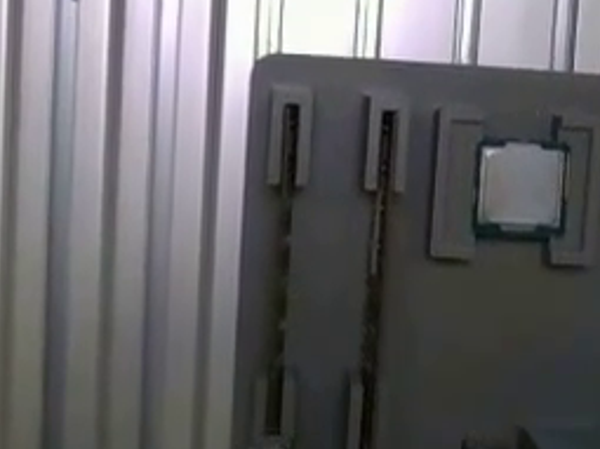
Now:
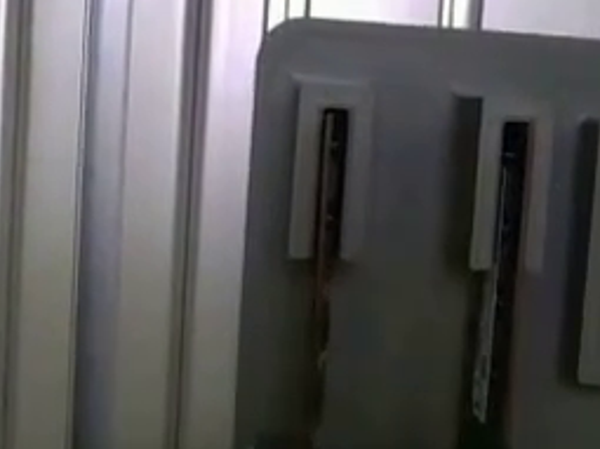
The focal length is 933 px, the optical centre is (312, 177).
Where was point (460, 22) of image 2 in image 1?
[366, 53]
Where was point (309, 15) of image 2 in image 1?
[280, 51]
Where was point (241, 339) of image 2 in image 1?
[242, 234]
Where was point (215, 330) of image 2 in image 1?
[227, 230]
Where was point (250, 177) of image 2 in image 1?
[247, 142]
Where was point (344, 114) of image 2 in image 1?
[296, 107]
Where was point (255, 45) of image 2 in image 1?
[249, 67]
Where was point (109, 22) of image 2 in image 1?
[166, 54]
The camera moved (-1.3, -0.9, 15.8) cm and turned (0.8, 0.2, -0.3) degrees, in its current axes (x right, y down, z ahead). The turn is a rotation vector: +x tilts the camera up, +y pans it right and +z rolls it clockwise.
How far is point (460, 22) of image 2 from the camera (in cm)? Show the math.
Same point in image 1: (366, 53)
Lens distortion: small
Without the rotation = (366, 53) rotated by (-0.8, -0.2, 0.3) degrees = (363, 67)
Parallax in x = 363 - 460 = -97 px
Pixels from centre = 363 - 312 = 51 px
Depth = (focal length * move right - pixels from centre * move ahead) / parallax = (933 * (-1.3) - 51 * 15.8) / (-97) = (-1212.9 - 805.8) / (-97) = -2018.7 / (-97) = 20.8 cm
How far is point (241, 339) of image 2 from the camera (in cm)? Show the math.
Same point in image 1: (242, 234)
Lens distortion: small
Without the rotation = (242, 234) rotated by (-0.8, -0.2, 0.3) degrees = (238, 247)
Parallax in y = 247 - 339 = -92 px
Pixels from centre = 247 - 177 = 70 px
Depth = (focal length * move down - pixels from centre * move ahead) / parallax = (933 * (-0.9) - 70 * 15.8) / (-92) = (-839.7 - 1106) / (-92) = -1945.7 / (-92) = 21.1 cm
